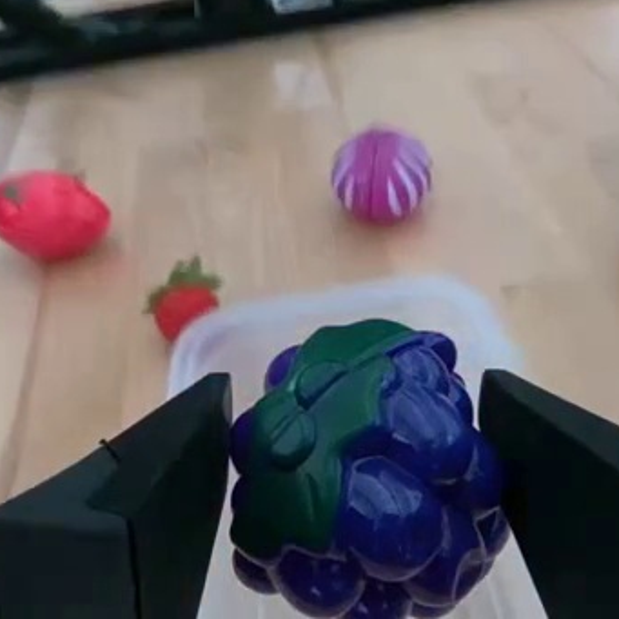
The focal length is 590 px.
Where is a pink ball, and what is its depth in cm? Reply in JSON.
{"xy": [382, 182], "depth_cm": 30.6}
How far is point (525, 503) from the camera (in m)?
0.088
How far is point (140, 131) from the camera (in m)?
0.422
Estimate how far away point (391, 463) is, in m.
0.083
